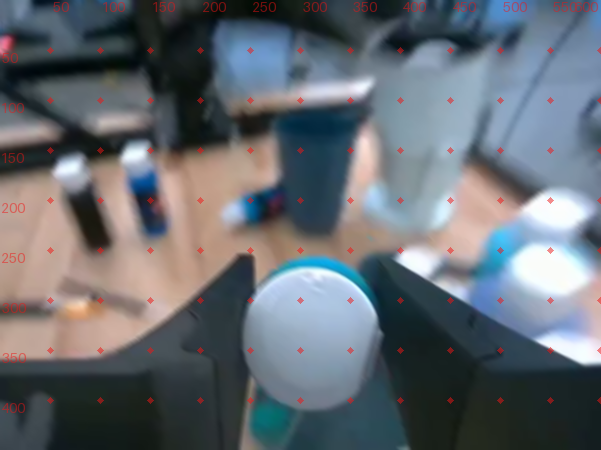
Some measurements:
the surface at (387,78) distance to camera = 36.1 cm
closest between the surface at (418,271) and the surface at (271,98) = the surface at (418,271)
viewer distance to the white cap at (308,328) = 8.2 cm
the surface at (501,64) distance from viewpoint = 361.5 cm
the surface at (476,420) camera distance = 6.1 cm
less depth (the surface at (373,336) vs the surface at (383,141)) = the surface at (373,336)
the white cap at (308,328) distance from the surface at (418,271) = 19.7 cm
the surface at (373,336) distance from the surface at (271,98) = 74.1 cm
